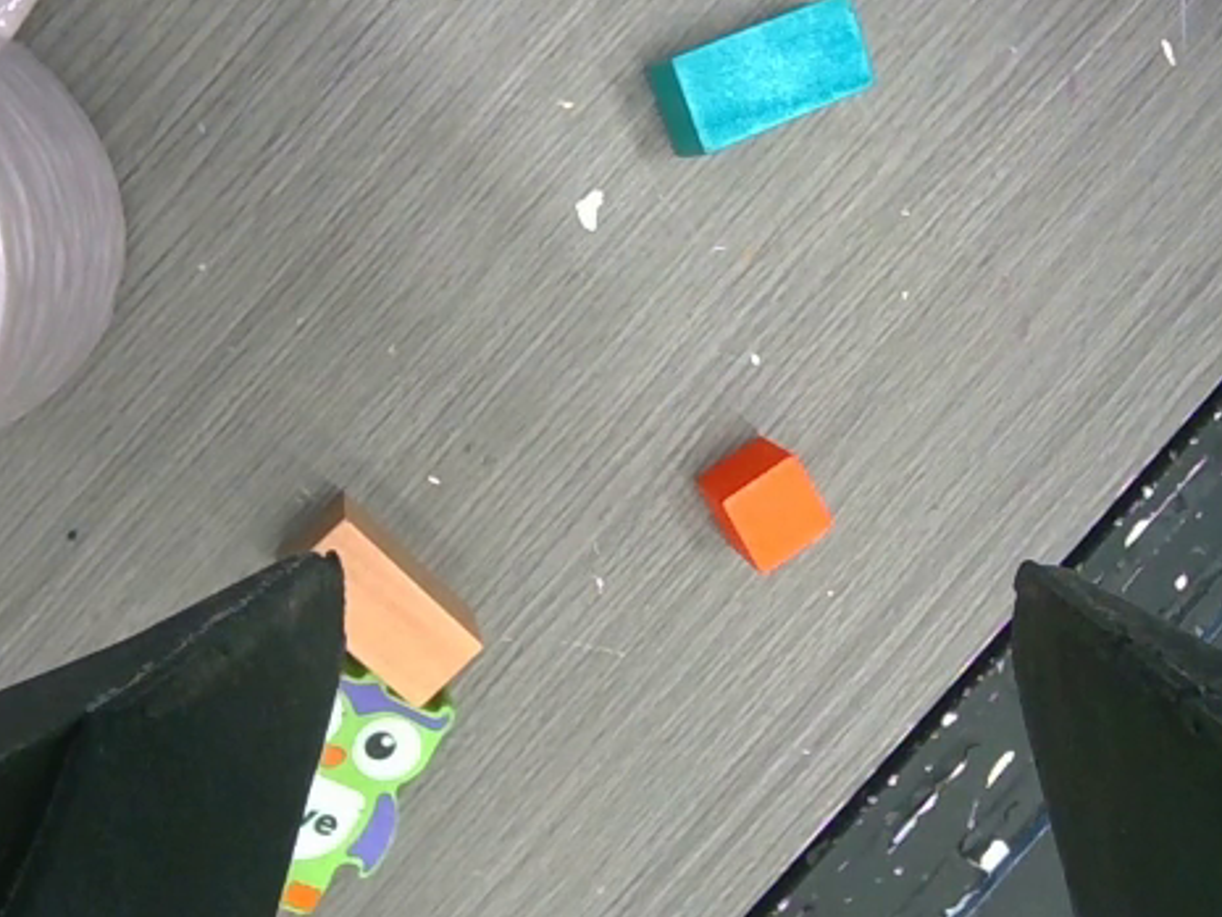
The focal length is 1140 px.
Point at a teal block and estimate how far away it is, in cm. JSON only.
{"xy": [781, 67], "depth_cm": 28.1}
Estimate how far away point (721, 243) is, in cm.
31.4
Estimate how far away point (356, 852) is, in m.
0.302
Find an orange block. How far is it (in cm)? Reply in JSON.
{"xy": [760, 487], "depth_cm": 30.6}
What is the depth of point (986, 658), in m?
0.375
